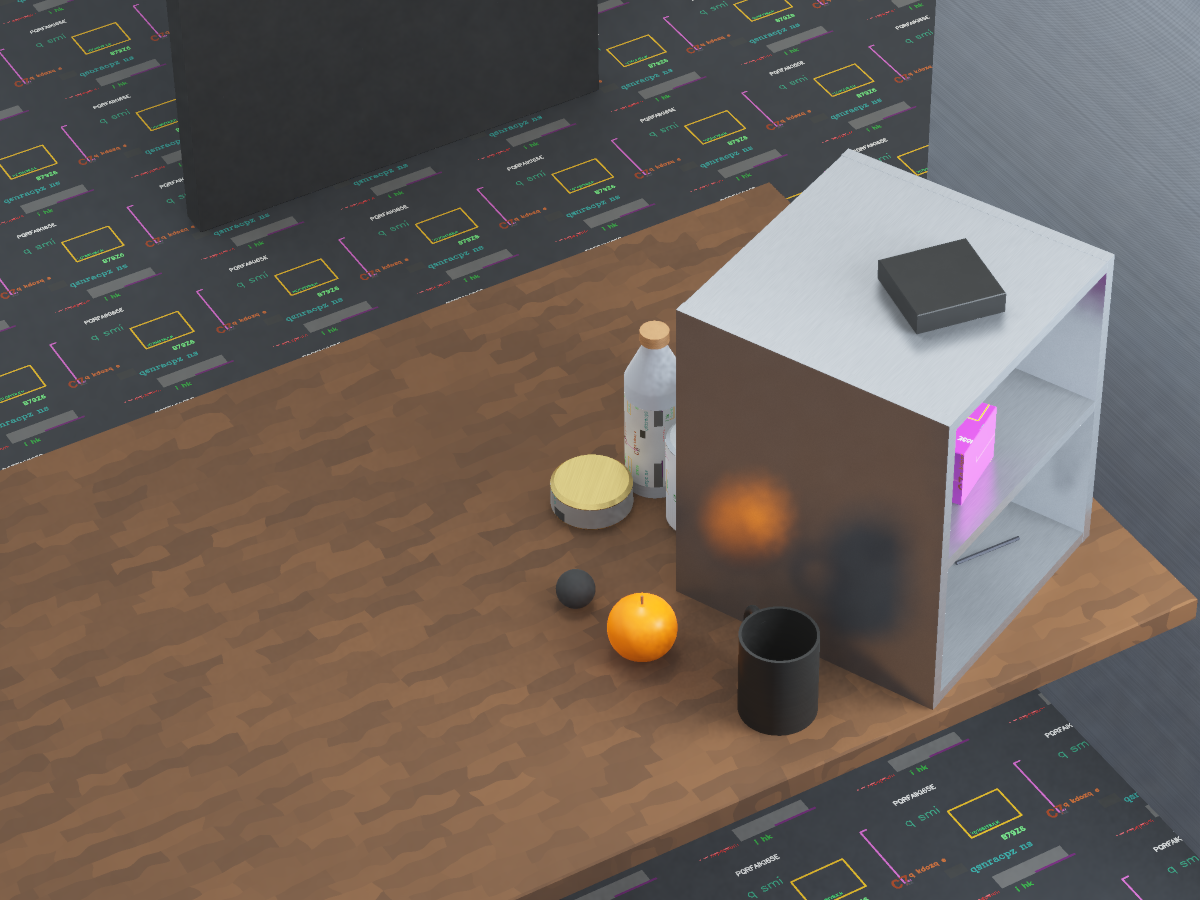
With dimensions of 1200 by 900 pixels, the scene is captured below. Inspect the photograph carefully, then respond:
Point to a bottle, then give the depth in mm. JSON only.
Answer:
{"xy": [649, 409], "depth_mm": 4142}

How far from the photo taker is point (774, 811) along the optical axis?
4832mm

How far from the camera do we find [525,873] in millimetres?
3828

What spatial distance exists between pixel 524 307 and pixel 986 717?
87.7cm

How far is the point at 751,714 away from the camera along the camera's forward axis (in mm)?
3956

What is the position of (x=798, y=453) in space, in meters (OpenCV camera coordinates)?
(0.189, 0.003, 3.888)

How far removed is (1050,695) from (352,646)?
1.200 m

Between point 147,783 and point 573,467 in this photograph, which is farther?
point 573,467

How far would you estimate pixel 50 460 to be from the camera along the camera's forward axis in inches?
168.38

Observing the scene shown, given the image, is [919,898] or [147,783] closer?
[147,783]

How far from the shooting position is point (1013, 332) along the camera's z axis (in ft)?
12.615

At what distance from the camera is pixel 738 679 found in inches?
155.79

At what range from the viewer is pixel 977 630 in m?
4.048

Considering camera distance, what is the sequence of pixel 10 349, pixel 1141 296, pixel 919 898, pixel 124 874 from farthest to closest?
pixel 10 349
pixel 919 898
pixel 1141 296
pixel 124 874

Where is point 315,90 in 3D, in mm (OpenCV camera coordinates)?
(-391, -495, 5632)

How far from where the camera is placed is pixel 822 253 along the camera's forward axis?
393.8 centimetres

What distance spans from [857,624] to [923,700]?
99mm

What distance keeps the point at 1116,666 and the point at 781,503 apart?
96.4 cm

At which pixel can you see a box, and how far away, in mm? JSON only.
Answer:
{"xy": [941, 286], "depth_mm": 3861}
